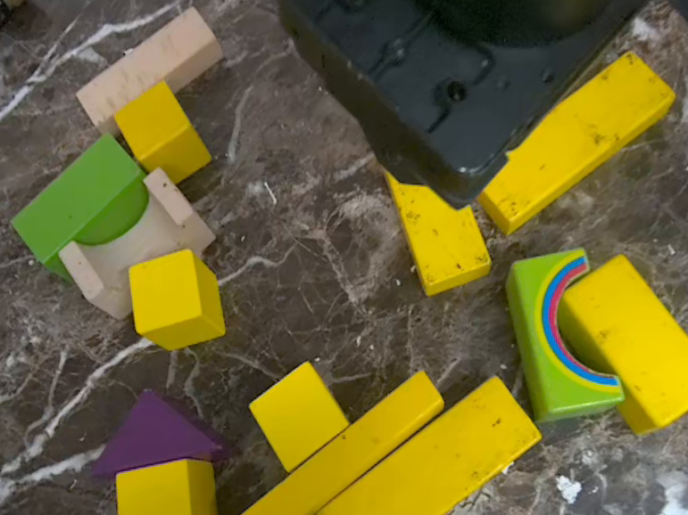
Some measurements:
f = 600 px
**Question:** Could you estimate how far point (117, 38) is from the camera in cm? No need to be exact.
**Answer:** 35 cm

**Question:** Could you estimate how far point (9, 85) is from the camera in cm? No need to be exact.
**Answer:** 35 cm

**Question:** Could you estimate how far point (338, 27) is from the camera in cm? No need to be exact.
**Answer:** 15 cm

**Question:** Could you estimate how far point (230, 512) is from the camera in cm? No need to be exact.
**Answer:** 25 cm

**Question:** Could you estimate how far point (273, 468) is from the camera in cm? No need to be exact.
**Answer:** 25 cm

